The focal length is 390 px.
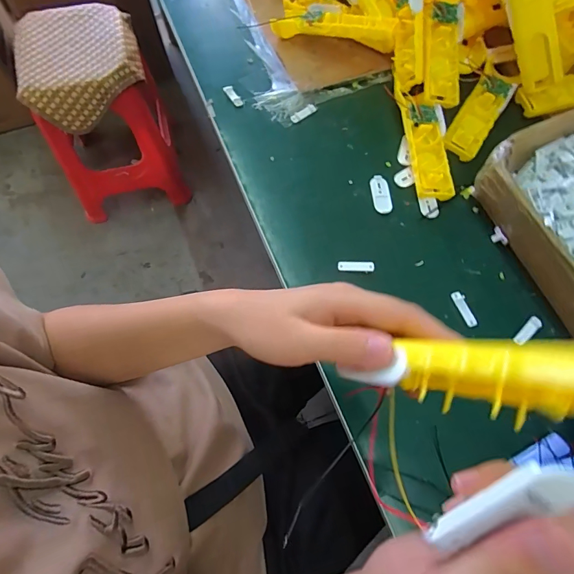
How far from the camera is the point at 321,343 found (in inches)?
8.36

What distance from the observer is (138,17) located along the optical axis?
1.23m

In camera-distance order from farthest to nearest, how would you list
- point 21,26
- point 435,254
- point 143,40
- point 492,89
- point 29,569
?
point 143,40, point 21,26, point 492,89, point 435,254, point 29,569

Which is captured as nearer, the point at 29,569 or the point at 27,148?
the point at 29,569

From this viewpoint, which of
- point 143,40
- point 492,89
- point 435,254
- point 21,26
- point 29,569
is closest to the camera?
point 29,569

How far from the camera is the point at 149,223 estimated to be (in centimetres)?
133.4

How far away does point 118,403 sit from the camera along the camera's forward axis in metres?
0.34

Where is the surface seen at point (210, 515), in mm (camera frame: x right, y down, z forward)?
(-69, 205, 349)

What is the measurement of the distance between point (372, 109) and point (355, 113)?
2.2 centimetres

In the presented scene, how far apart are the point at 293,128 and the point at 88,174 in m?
0.87

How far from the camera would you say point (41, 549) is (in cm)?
21.2

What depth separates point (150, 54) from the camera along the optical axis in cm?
129.1

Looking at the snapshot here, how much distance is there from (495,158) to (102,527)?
1.499 feet

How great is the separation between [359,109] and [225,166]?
3.202 ft

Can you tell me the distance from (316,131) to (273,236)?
0.16 metres

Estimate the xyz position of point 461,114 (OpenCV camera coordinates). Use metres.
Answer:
(0.213, -0.210, 0.474)

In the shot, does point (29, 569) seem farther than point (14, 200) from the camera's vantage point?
No

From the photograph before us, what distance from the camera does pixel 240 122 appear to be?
0.50 metres

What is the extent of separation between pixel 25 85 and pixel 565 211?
1097 mm

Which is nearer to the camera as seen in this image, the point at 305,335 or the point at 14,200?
the point at 305,335

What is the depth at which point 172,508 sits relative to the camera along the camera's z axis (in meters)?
0.32

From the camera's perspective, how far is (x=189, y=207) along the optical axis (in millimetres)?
1317

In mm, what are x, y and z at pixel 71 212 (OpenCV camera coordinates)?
(-727, -250, 1312)
